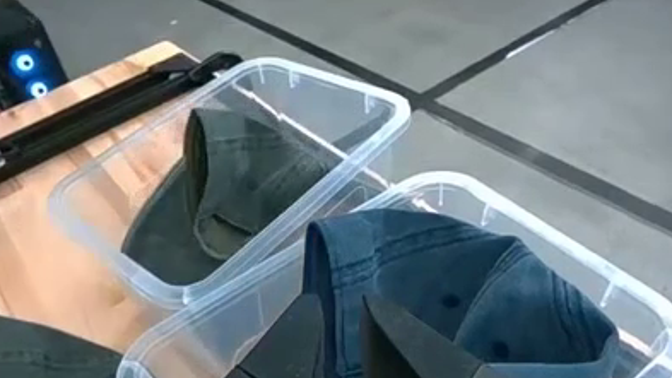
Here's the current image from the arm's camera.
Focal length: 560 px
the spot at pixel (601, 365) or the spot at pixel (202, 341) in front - The spot at pixel (601, 365)
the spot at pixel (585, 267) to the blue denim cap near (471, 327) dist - 72 mm
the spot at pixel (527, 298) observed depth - 284 mm
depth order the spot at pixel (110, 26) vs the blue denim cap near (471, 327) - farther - The spot at pixel (110, 26)
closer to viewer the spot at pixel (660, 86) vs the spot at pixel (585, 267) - The spot at pixel (585, 267)
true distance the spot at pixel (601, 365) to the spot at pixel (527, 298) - 55 mm
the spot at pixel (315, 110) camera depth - 537 mm
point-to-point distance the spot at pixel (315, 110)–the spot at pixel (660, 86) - 2101 mm
